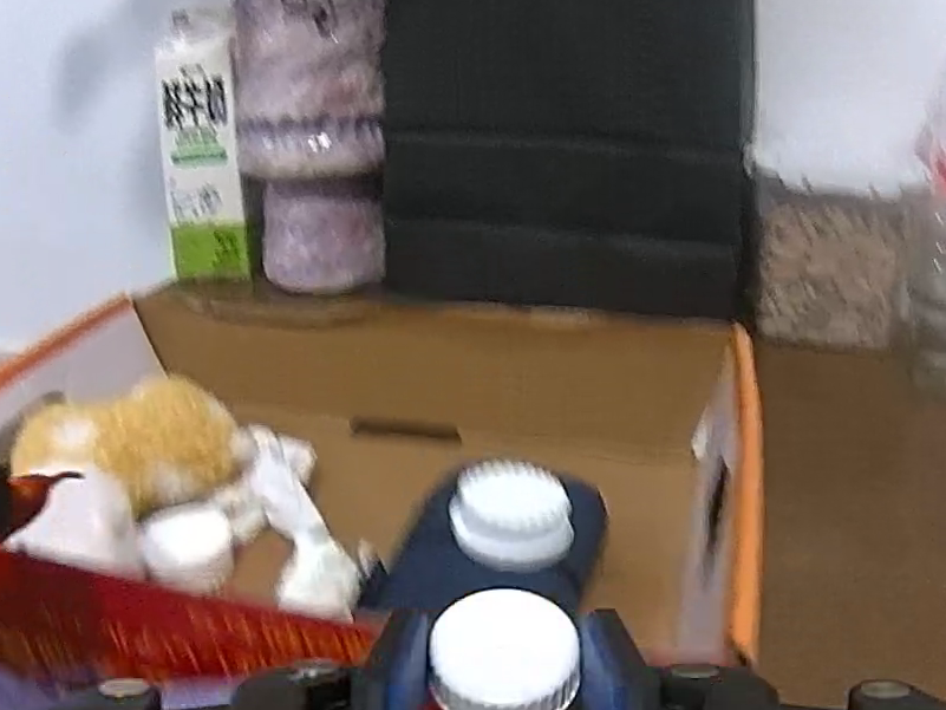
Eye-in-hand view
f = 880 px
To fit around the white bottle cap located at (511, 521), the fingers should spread 4 centimeters.
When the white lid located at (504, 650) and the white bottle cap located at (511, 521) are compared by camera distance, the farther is the white bottle cap.
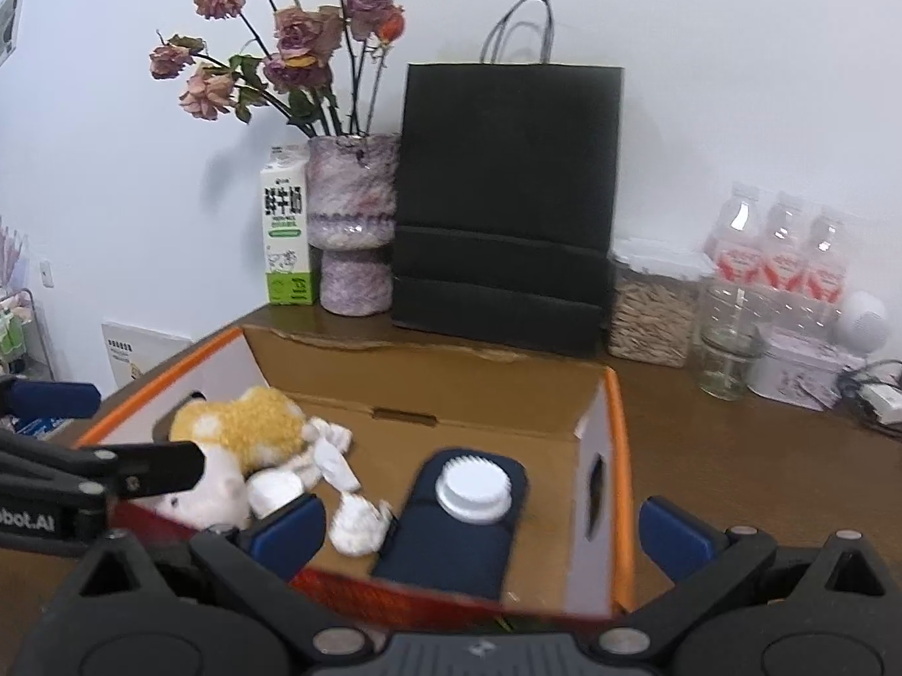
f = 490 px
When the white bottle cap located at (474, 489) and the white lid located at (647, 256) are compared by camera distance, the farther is the white lid.
